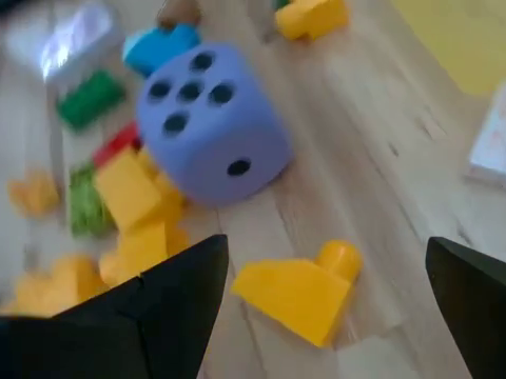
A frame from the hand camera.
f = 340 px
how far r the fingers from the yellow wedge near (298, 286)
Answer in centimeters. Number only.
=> 9.4
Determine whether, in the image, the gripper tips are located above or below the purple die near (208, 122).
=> below
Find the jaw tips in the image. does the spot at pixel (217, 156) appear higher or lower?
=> higher
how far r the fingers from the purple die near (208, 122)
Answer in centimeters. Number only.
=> 12.1
